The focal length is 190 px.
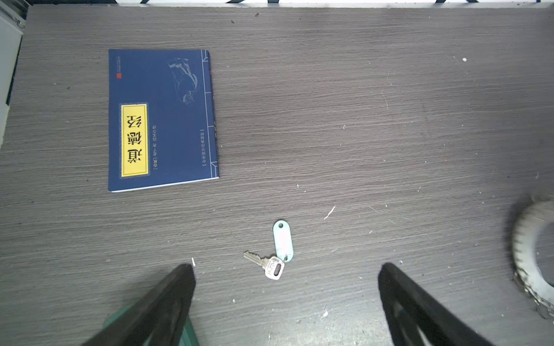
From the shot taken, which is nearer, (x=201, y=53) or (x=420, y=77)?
(x=201, y=53)

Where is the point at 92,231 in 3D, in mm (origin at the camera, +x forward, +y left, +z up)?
(243, 240, -77)

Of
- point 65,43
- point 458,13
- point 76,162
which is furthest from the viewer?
point 458,13

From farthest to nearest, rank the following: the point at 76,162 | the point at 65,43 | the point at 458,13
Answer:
1. the point at 458,13
2. the point at 65,43
3. the point at 76,162

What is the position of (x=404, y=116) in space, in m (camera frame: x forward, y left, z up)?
(0.312, -0.194, 0.074)

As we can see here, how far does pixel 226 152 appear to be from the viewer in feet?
0.907

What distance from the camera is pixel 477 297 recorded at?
0.262m

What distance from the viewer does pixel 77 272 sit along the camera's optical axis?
0.232 meters

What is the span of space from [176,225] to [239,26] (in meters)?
0.306

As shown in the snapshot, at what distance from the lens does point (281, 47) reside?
32.1cm

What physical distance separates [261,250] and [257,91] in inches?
8.52

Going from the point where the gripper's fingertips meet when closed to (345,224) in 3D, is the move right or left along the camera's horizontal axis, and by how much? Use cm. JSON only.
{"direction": "right", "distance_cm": 8.6}

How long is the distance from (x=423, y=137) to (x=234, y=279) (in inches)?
13.33

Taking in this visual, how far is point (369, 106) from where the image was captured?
0.310m

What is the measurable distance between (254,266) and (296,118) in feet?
0.666

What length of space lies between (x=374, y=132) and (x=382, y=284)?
25.1 centimetres

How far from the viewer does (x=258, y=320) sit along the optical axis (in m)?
0.237

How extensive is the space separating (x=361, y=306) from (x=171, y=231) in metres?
0.260

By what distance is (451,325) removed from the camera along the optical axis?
59 mm

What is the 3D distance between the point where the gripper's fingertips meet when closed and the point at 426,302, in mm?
57

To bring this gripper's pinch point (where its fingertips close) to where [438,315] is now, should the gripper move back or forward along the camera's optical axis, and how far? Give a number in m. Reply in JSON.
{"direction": "back", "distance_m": 0.031}

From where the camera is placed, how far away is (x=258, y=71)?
0.308m

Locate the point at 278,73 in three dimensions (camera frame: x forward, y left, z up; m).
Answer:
(0.310, 0.009, 0.137)

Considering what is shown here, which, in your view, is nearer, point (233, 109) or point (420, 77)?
point (233, 109)

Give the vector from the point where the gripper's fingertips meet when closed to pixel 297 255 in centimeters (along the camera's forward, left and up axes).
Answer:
(16.1, -1.8, -6.0)

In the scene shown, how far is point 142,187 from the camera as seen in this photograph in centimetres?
24.5

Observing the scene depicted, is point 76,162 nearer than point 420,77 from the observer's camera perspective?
Yes
